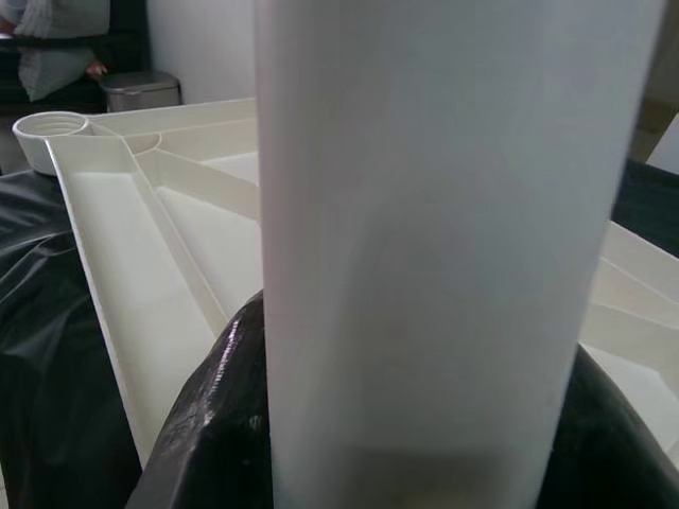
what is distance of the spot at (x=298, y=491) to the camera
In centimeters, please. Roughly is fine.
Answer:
6 cm
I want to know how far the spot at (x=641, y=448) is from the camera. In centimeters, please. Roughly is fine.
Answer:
6 cm
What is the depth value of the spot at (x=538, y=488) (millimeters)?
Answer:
61 mm
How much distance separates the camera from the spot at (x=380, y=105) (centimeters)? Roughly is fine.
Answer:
5 cm
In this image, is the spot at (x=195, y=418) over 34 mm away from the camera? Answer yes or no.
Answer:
Yes
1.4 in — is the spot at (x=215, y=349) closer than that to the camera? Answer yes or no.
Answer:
No
